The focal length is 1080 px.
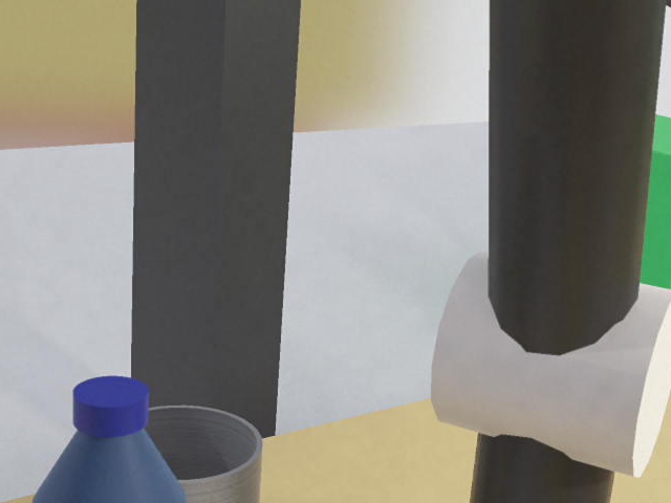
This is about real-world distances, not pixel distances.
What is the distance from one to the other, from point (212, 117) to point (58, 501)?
1.420 meters

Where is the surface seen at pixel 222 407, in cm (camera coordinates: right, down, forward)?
(-20.3, 28.1, 195.7)

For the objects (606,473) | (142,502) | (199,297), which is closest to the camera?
(142,502)

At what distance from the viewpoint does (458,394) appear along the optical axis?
50.8cm

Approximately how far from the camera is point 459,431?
79.8cm

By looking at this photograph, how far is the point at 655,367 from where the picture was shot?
0.484m

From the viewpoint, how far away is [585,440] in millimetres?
485

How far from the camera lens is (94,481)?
429mm

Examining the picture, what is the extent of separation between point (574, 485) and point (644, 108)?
0.187 m

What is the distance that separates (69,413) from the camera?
2476 millimetres

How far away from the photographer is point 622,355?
47.2 centimetres

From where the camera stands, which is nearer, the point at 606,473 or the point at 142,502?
the point at 142,502

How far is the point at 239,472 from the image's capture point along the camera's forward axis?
0.559 meters

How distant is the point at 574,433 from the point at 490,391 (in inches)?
1.65

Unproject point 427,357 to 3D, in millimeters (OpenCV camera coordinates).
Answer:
(249, 289, 2933)

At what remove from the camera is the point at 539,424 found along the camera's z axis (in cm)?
49.3

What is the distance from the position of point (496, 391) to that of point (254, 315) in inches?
57.47

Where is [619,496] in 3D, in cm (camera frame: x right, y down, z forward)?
(19.0, 16.4, 72.1)

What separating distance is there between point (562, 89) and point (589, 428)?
6.24 inches

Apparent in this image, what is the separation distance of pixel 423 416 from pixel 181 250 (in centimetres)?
120.4

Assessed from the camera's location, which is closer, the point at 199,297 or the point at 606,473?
the point at 606,473

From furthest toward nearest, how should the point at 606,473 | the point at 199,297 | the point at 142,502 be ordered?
the point at 199,297 > the point at 606,473 > the point at 142,502
